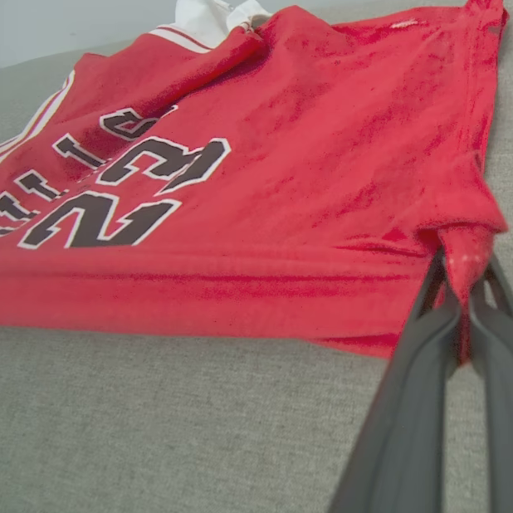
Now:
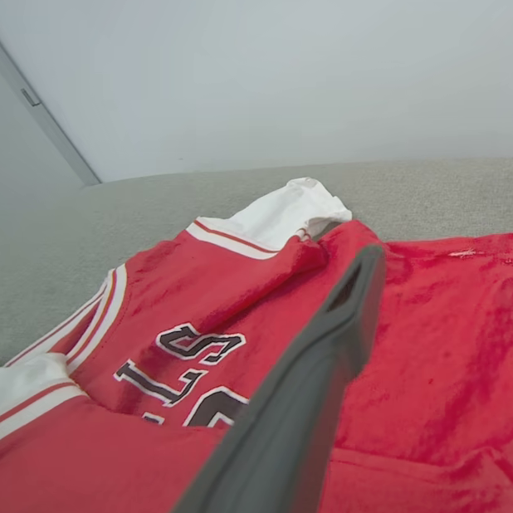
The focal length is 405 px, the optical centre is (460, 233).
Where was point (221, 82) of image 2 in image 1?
out of view
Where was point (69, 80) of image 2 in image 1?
out of view
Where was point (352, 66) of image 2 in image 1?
out of view
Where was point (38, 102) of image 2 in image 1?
out of view
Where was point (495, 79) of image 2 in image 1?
out of view
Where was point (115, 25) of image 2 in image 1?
out of view
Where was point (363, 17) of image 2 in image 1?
out of view
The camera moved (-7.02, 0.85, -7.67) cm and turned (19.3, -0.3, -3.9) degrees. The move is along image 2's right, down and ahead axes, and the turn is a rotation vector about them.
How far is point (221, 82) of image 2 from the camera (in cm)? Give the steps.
In image 1: out of view, so can't triangulate
Depth by eye ≈ 68.7 cm
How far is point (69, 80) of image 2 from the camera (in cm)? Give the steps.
In image 1: out of view, so can't triangulate
Depth by eye ≈ 75.6 cm
